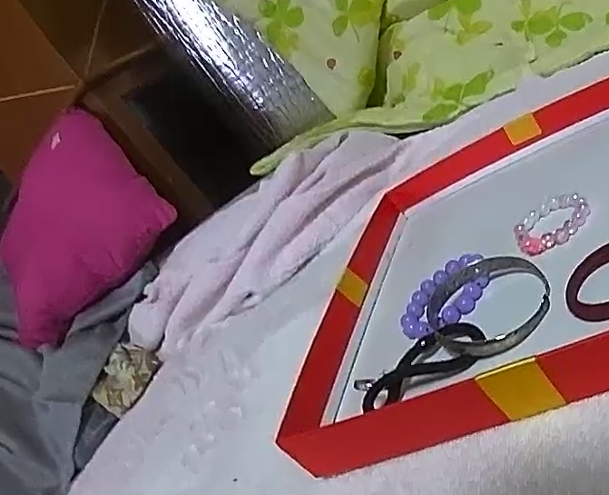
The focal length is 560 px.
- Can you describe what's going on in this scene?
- A shallow red box with yellow patches and a pale interior sits on a white fuzzy cloth, holding several bracelets and bands. Behind it are a crumpled pale pink cloth, green-patterned fabric and a shiny silver surface. A bright pink cushion rests on grey fabric to the left.
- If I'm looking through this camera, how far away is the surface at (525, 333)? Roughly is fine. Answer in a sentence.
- The distance from the camera to the surface at (525, 333) is 23 cm.
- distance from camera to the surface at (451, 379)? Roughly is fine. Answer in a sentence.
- The z-distance from the camera to the surface at (451, 379) is 25 cm.
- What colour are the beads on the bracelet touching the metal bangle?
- Purple
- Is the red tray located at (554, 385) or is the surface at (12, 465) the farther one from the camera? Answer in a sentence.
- Of the red tray located at (554, 385) and the surface at (12, 465), the more remote from the camera is the surface at (12, 465).
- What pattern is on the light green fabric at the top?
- It has a print of green leaves or flowers with a few small reddish spots.
